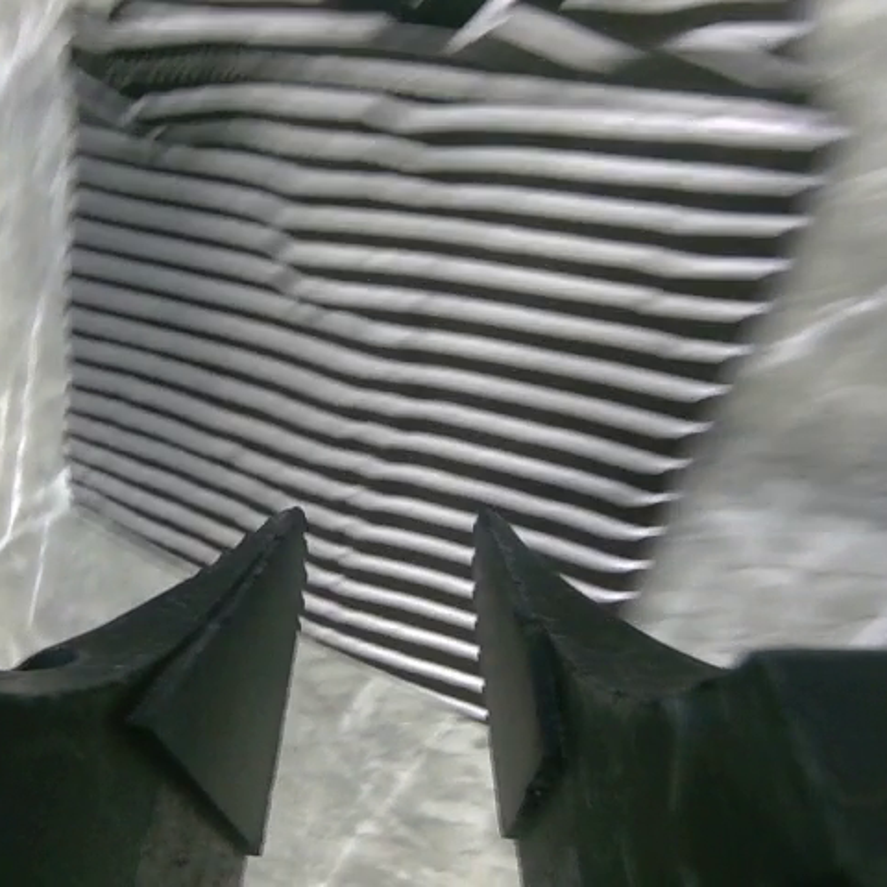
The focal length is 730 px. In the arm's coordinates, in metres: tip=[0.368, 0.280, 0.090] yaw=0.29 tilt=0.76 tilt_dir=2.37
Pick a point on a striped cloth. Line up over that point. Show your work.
Striped cloth: pixel (411, 276)
Where the gripper would land: (504, 448)
Offset right in the picture ~ -0.030 m
Offset up in the picture ~ 0.050 m
Picture right, in the arm's axes = (cos(yaw), sin(yaw)) = (cos(0.29), sin(0.29)) = (0.958, 0.286)
Picture up, in the arm's axes = (-sin(yaw), cos(yaw)) = (-0.286, 0.958)
Move = offset right * picture right + offset up * picture up = -0.030 * (0.958, 0.286) + 0.050 * (-0.286, 0.958) = (-0.043, 0.039) m
Target = tip + move = (0.368, 0.280) + (-0.043, 0.039) = (0.325, 0.319) m
Distance to move = sqrt((-0.043)**2 + 0.039**2) = 0.058 m
Lined up before moving (within 0.02 m)? 0.058 >= 0.02, so no
